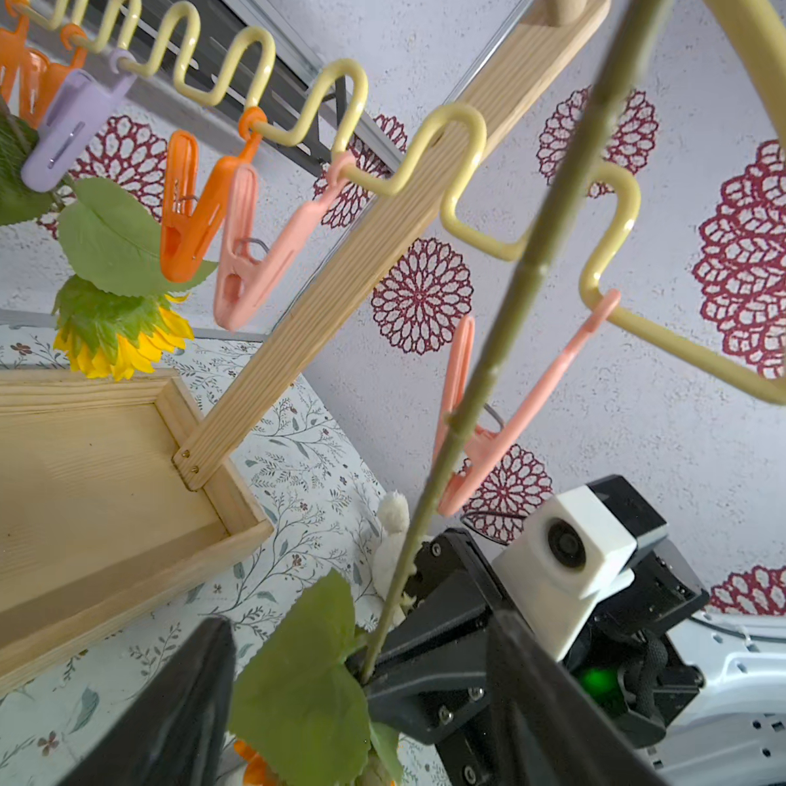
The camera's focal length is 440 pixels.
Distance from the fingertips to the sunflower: 25.3 cm.
